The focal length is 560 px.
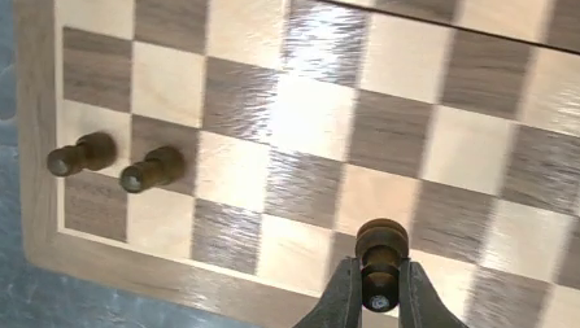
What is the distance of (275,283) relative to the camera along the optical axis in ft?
0.81

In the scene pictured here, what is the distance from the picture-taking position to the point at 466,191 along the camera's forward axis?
209 millimetres

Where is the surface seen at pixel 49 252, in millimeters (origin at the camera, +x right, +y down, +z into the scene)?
(-109, 42, 279)

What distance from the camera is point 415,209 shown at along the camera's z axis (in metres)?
0.22

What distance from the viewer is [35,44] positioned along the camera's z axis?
0.828ft

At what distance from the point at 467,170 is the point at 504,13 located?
5.8cm

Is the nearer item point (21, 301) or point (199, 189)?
point (199, 189)

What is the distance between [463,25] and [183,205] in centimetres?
13.7

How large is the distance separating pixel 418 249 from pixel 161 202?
4.41 inches

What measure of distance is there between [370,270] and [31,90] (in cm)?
18.4

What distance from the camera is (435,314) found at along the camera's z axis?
0.10 metres

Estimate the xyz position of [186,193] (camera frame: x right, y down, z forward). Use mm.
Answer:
(-43, 13, 248)

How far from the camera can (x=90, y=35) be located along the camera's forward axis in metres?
0.24

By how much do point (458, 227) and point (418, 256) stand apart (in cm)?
2.1

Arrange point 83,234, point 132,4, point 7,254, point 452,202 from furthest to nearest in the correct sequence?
point 7,254 → point 83,234 → point 132,4 → point 452,202

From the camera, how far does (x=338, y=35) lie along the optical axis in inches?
8.31

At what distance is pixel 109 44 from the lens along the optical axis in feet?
0.79

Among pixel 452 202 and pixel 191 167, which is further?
pixel 191 167

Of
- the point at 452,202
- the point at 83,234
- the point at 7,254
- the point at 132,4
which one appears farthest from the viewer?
the point at 7,254

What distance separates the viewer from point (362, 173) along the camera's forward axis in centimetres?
22.1

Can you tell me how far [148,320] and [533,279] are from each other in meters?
0.20

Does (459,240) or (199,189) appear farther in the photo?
(199,189)

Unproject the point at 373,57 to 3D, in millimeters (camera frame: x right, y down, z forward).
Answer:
(31, -39, 209)
